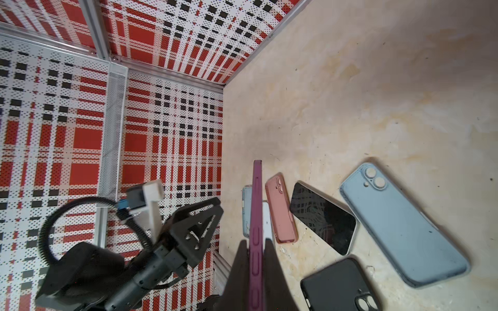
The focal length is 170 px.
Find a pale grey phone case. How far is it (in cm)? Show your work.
Position in the image: (426, 259)
Opposite edges: (381, 249), (421, 211)
Size in pixels = √((421 - 381)² + (249 - 211)²) = 55 px
Physical size ≈ 7.4 cm
Depth = focal length × physical size / size in pixels = 170 × 7.4 / 55 = 22.9 cm
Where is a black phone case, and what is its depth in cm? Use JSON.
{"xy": [332, 288], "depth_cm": 31.3}
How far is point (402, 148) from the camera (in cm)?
24.2
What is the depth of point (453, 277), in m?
0.195
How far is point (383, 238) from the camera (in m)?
0.254
